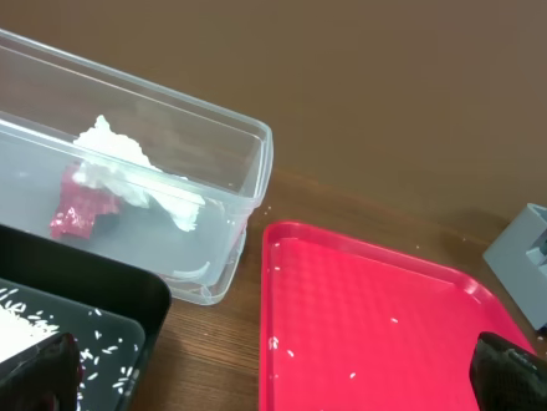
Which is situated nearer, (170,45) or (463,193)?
(170,45)

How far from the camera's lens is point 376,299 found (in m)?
0.421

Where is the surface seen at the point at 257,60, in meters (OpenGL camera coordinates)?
(-0.021, 0.198, -0.555)

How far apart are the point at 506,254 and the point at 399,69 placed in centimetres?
30.6

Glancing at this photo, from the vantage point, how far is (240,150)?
0.452 m

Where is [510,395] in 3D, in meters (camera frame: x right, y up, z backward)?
(0.048, -0.038, -0.079)

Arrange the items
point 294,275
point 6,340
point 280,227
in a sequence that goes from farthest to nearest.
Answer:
point 280,227 > point 294,275 > point 6,340

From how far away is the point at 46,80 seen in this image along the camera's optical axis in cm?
42.4

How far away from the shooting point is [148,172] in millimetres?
276

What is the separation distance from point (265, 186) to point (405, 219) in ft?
1.265

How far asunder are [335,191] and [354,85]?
6.28 inches

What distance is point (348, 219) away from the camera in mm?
560

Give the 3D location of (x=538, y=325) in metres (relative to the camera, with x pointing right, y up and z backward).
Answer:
(0.325, -0.147, -0.483)

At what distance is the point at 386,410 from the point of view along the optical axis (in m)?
0.304

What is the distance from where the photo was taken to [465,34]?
0.528 meters

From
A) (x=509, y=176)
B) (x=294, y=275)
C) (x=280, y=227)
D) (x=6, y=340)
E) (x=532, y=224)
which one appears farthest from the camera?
(x=509, y=176)

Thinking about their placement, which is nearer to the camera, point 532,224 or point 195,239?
point 195,239

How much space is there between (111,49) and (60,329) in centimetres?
42.0

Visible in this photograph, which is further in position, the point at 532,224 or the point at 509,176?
the point at 509,176

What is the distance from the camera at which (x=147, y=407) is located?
249 millimetres

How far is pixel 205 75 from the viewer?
568 millimetres

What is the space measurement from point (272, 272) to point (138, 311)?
146 mm

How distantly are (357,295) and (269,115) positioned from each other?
30.0cm
